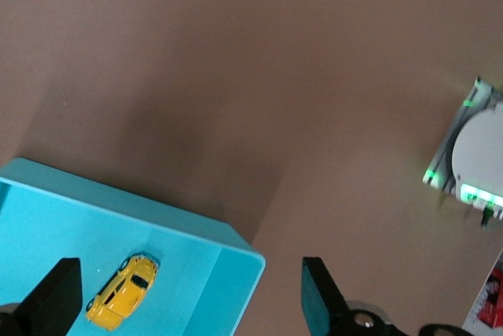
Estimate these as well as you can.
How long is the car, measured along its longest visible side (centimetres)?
10.2 cm

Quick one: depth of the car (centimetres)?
46.1 cm

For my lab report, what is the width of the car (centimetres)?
4.8 cm

